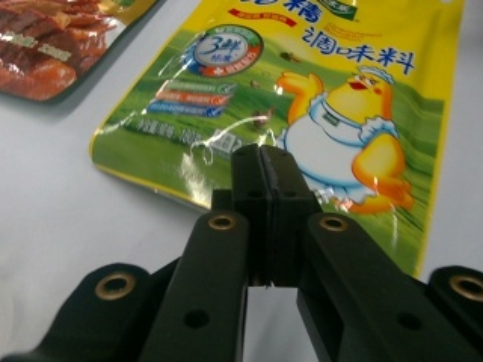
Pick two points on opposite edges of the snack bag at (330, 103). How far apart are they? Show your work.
True size ≈ 14.4 cm
Edge pixels: (164, 50), (441, 139)
Apparent size = √((441 - 164)² + (139 - 50)²) = 291 px
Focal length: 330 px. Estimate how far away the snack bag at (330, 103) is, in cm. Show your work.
Distance = focal length · true size / apparent size = 330 · 14.4 / 291 = 16.3 cm
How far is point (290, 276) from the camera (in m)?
0.084
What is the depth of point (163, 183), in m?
0.137
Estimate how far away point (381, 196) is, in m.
0.130
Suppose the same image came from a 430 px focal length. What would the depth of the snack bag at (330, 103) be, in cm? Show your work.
Distance = focal length · true size / apparent size = 430 · 14.4 / 291 = 21.3 cm
